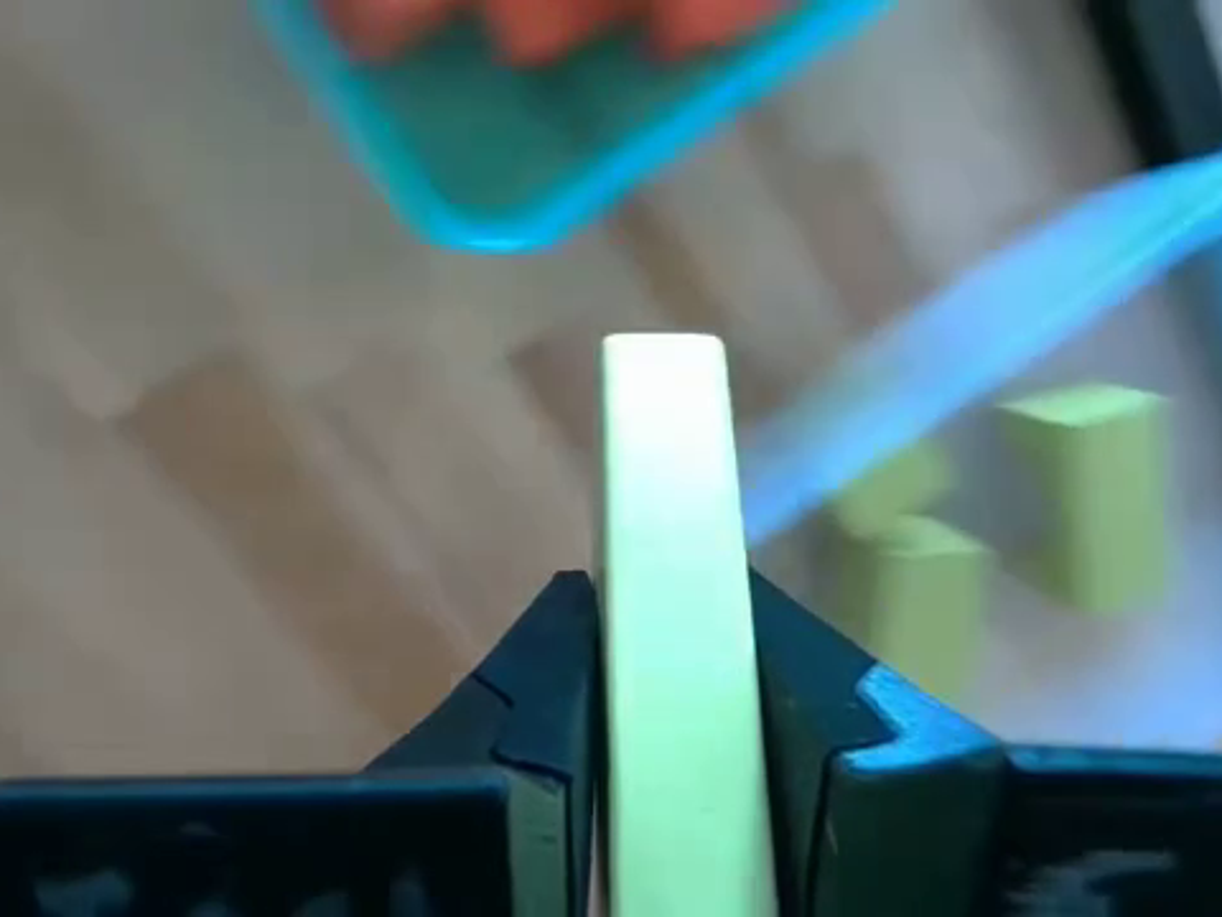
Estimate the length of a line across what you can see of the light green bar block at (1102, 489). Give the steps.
Real size ≈ 6.5 cm
Opposite edges: (1080, 388), (1128, 607)
Apparent size = √((1128 − 1080)² + (607 − 388)²) = 224 px
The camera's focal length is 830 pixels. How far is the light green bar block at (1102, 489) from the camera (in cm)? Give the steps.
Distance from the camera = focal length × real size ÷ apparent size = 830 × 6.5 ÷ 224 = 24.1 cm
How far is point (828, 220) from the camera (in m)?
0.230
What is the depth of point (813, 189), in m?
0.227
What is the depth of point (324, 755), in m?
0.244
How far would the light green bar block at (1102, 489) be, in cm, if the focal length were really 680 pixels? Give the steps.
Distance from the camera = focal length × real size ÷ apparent size = 680 × 6.5 ÷ 224 = 19.7 cm
